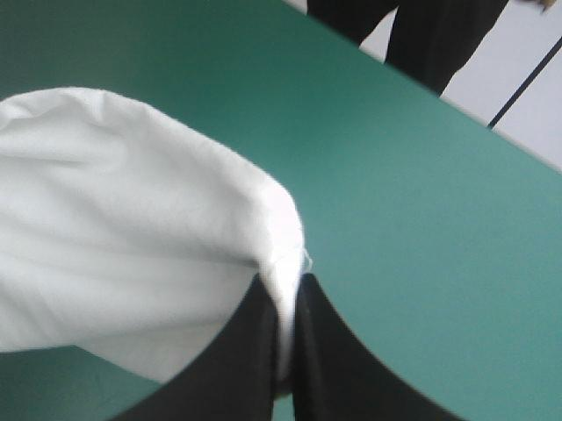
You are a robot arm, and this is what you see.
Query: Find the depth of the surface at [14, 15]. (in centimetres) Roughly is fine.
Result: 48 cm.
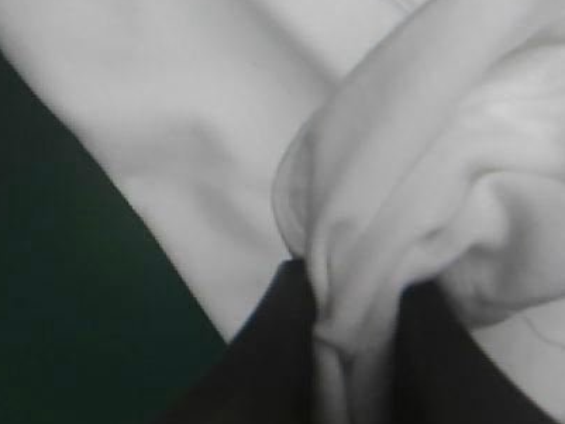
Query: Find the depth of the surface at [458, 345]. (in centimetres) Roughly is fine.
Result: 9 cm.
